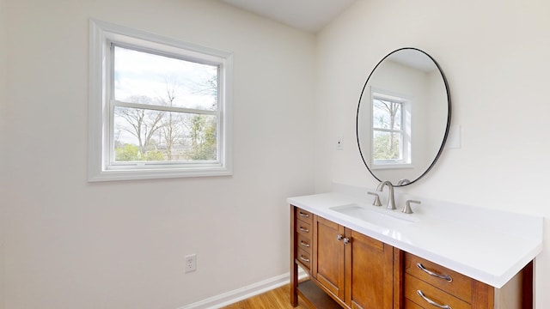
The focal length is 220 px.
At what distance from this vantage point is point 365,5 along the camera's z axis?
5.70 ft

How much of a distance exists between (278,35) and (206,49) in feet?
2.34

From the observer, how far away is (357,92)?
1.83 meters

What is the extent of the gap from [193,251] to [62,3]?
5.95 feet

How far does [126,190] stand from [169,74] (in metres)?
0.92

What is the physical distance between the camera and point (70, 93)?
134cm

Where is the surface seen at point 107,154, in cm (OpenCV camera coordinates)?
(-115, 0, 152)

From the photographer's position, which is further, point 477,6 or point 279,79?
point 279,79

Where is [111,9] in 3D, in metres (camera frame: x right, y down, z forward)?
(-1.07, -0.94, 1.44)

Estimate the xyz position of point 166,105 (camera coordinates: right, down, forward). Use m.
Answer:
(-0.84, -0.38, 1.71)

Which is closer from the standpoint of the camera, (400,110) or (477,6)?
(477,6)

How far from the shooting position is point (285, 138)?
6.88 ft

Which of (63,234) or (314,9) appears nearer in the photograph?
(63,234)

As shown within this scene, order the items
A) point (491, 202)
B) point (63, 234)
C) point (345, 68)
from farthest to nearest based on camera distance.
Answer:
point (345, 68)
point (63, 234)
point (491, 202)

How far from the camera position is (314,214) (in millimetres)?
1537

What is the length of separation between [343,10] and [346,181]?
148cm

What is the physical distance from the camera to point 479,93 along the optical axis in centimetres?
114

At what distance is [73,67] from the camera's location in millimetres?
1352

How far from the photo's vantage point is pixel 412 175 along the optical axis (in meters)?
1.40

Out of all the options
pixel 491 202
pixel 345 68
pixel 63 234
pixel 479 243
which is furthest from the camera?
pixel 345 68

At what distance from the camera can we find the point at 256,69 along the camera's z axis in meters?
1.94

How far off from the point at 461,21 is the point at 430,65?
24 centimetres

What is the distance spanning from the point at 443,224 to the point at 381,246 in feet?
1.30
